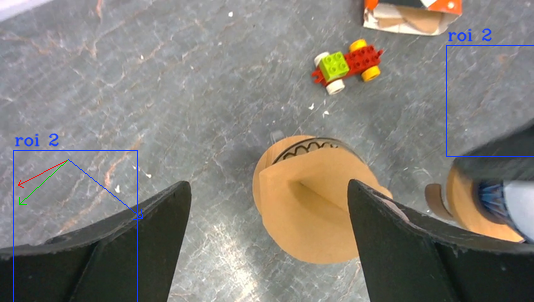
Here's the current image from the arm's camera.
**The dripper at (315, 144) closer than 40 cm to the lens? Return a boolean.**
true

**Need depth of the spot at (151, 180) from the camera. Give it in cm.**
approximately 39.7 cm

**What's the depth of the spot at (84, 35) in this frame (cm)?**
approximately 42.1 cm

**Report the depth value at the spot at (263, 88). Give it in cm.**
approximately 43.0 cm

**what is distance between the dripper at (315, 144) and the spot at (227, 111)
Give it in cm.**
approximately 21.1 cm

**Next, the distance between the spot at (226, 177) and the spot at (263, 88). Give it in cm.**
approximately 15.1 cm

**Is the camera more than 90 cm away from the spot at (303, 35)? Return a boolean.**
false

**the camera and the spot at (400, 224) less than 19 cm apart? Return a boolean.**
true

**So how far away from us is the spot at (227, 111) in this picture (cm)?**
approximately 42.0 cm

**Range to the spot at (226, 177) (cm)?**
approximately 40.6 cm

